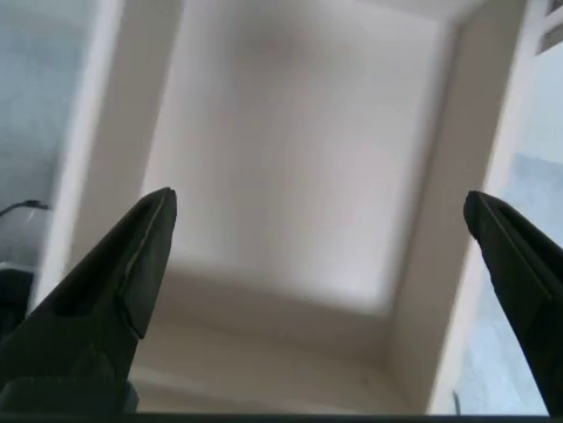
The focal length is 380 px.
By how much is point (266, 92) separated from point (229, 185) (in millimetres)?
119

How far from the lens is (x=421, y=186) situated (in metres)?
0.45

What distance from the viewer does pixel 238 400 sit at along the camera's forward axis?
32.5 cm

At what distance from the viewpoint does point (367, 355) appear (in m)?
0.45

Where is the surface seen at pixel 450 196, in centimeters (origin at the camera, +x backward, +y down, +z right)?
(-36.8, -1.4, 16.5)

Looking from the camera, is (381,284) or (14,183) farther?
(14,183)

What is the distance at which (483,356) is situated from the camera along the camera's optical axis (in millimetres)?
801

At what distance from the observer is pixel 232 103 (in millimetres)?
458

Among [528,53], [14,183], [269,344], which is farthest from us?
[14,183]

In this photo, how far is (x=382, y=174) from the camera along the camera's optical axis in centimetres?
46.4

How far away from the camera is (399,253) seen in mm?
453

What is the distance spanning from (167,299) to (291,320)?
15.1cm

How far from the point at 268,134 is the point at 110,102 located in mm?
179

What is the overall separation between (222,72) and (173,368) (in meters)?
0.32

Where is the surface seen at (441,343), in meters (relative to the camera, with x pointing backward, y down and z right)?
(-0.324, 0.113, 0.137)

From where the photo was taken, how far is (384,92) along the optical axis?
0.45 m

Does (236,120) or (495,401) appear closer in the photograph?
(236,120)

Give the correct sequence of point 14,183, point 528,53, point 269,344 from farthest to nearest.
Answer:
point 14,183 > point 269,344 > point 528,53

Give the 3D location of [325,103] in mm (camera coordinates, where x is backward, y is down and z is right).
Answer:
(-459, -128, 53)

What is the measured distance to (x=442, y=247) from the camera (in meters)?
0.36

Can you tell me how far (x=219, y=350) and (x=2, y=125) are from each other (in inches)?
28.47

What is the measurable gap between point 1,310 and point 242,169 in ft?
1.67

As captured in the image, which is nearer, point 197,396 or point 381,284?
point 197,396
